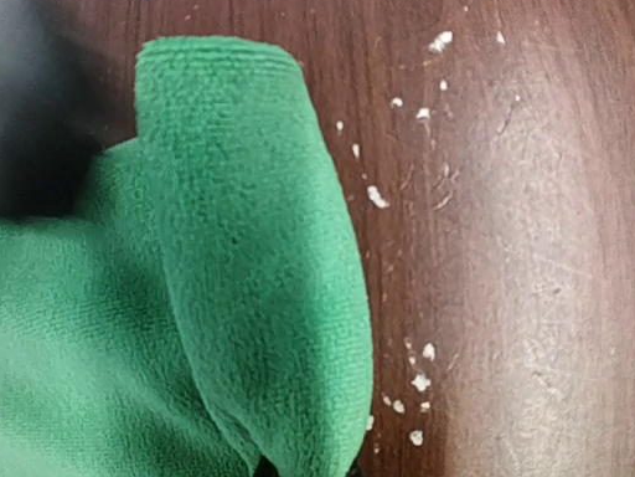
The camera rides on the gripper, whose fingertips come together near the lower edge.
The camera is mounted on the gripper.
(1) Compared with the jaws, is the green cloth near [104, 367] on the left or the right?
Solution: left
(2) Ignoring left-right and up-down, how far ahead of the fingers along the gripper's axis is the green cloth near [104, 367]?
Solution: roughly 0.023 m
